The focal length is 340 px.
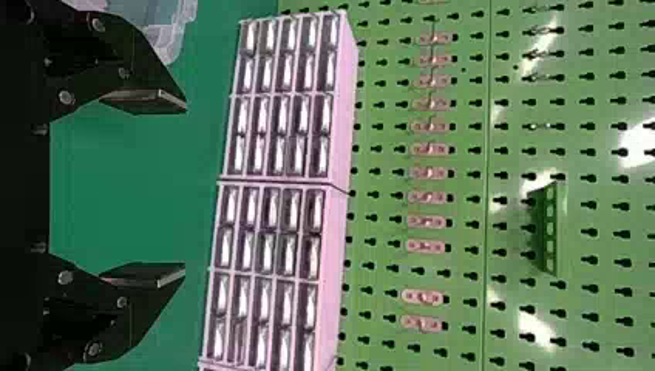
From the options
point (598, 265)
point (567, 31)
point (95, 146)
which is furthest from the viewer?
point (567, 31)

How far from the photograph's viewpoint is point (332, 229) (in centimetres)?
61.6

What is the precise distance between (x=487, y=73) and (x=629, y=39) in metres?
0.255

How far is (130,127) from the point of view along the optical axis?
0.451 metres

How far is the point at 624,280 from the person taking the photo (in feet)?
1.904

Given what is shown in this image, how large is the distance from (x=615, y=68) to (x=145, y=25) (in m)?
0.792

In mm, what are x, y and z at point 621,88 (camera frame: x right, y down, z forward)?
(552, -188, 622)

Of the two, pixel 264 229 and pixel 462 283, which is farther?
pixel 462 283

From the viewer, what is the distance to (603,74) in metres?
0.633

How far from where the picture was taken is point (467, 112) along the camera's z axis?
689 millimetres

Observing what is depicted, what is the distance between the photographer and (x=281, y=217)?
0.588 m

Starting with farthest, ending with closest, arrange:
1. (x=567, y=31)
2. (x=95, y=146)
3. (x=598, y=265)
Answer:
1. (x=567, y=31)
2. (x=598, y=265)
3. (x=95, y=146)

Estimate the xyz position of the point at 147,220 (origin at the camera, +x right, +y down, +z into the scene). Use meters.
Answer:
(-0.266, 0.047, 0.487)

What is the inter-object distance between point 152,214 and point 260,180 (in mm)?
192

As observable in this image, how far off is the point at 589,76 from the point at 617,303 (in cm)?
42.9

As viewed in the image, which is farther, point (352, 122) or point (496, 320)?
point (352, 122)

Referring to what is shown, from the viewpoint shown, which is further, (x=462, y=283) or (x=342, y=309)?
(x=342, y=309)

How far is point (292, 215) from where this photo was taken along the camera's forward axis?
580mm

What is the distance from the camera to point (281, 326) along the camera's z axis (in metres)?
0.564

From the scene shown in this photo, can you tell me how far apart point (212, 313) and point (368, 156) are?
0.438m

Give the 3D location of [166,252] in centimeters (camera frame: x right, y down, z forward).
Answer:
(-25.6, 10.1, 52.2)

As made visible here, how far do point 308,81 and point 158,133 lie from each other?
0.275m

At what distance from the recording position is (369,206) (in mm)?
715
